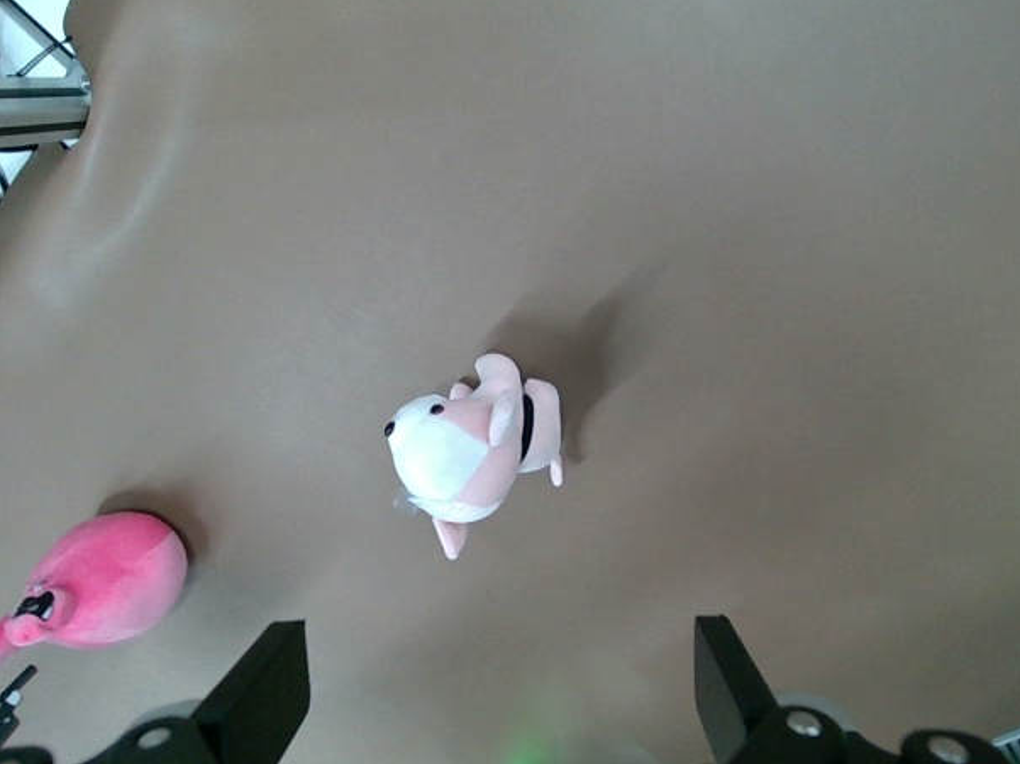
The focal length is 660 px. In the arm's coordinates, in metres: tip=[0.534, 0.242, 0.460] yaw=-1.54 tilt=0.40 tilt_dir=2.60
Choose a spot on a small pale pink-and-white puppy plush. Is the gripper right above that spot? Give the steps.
Small pale pink-and-white puppy plush: at (460, 449)
Spot straight below the gripper: (642, 231)
Error right in the image ~ -0.125 m
Error up in the image ~ -0.144 m
Image right, in the arm's axes = (cos(yaw), sin(yaw)) = (cos(-1.54), sin(-1.54)) = (0.031, -1.000)
Image up, in the arm's axes = (-sin(yaw), cos(yaw)) = (1.000, 0.031)
Move = error right * image right + error up * image up = -0.125 * (0.031, -1.000) + (-0.144) * (1.000, 0.031) = (-0.148, 0.121) m
New position = tip + move = (0.534, 0.242) + (-0.148, 0.121) = (0.386, 0.363) m
Length of the move = sqrt((-0.148)**2 + 0.121**2) = 0.191 m
Lined up (within 0.02 m)? 0.191 >= 0.02, so no
